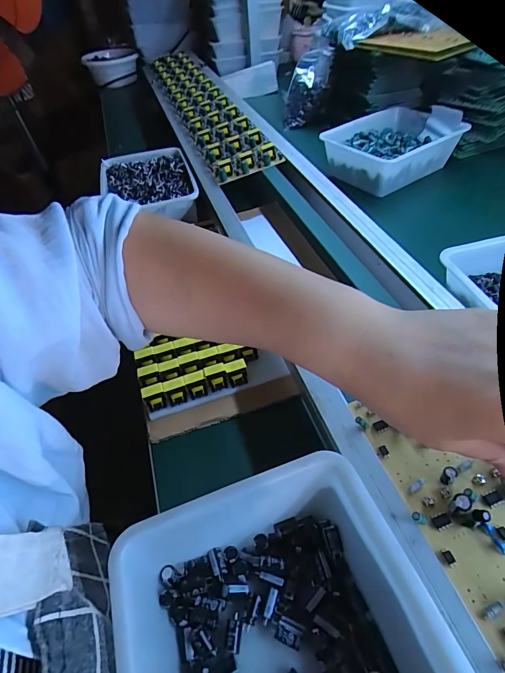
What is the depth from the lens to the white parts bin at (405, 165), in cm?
64.7
